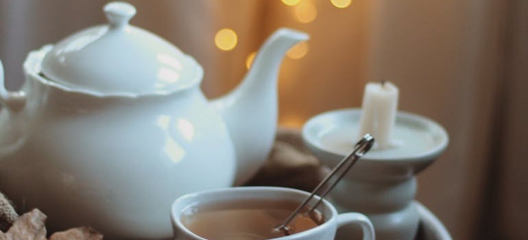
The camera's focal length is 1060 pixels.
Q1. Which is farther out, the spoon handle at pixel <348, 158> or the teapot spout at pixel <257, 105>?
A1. The teapot spout

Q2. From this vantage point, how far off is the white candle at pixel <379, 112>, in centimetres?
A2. 64.8 centimetres

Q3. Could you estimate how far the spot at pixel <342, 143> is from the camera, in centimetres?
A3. 66.4 centimetres

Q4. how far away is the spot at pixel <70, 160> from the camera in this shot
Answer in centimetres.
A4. 58.8 centimetres

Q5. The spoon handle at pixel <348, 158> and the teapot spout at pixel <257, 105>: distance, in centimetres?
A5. 11.1 centimetres

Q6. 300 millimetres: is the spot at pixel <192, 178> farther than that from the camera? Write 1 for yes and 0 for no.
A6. 1

